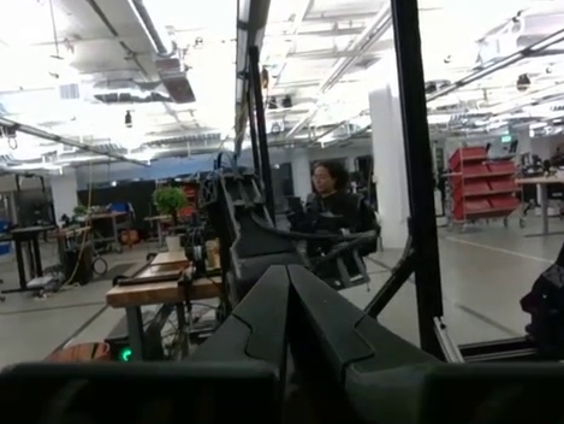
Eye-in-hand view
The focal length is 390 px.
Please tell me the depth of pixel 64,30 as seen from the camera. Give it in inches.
around 147.5 inches
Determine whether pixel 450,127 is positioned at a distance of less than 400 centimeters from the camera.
no
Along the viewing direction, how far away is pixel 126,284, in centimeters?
around 176.6 centimeters
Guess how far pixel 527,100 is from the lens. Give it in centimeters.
around 568.4 centimeters
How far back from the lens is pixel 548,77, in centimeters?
around 557.1 centimeters
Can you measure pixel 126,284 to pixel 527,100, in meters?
around 6.010 meters
